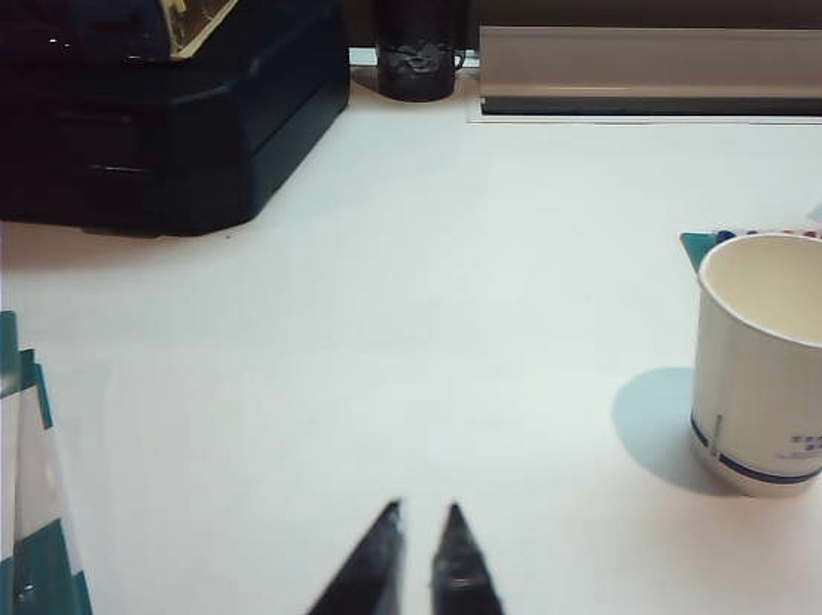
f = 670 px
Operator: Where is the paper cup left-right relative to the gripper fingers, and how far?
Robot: right 14.0 centimetres
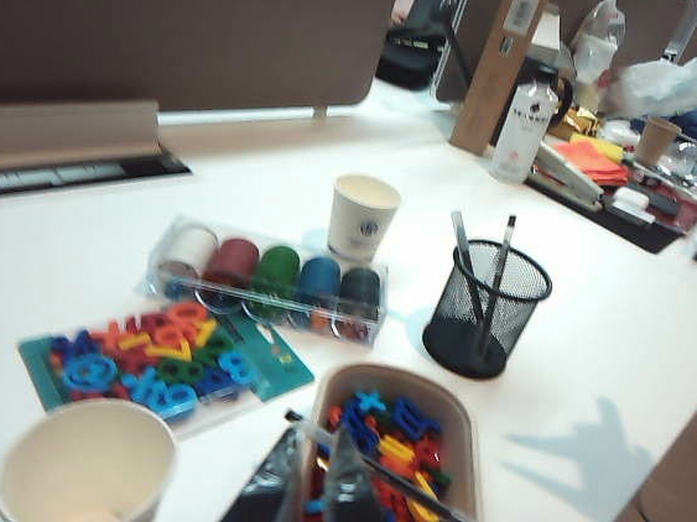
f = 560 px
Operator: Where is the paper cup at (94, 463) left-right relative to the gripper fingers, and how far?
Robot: left 13.7 centimetres
